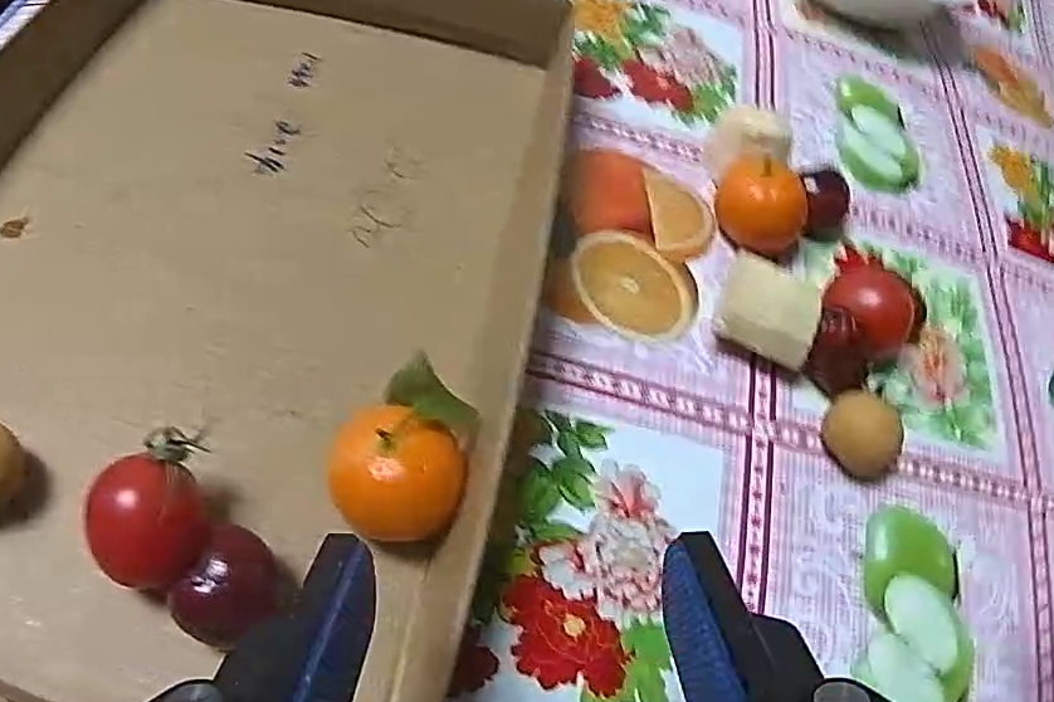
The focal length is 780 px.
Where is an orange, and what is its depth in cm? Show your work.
Position in the image: (398, 467)
Endpoints: (328, 460), (463, 490)
Apparent size = √((463 − 328)² + (490 − 460)²) = 138 px
Actual size ≈ 3.4 cm
Depth = focal length × actual size / apparent size = 780 × 3.4 / 138 = 19.2 cm
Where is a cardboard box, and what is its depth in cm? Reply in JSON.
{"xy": [278, 165], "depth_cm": 26.3}
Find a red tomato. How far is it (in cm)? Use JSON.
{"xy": [146, 506], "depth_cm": 16.2}
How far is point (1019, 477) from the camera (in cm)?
25.4
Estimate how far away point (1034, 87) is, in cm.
43.1
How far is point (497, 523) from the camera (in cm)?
21.5
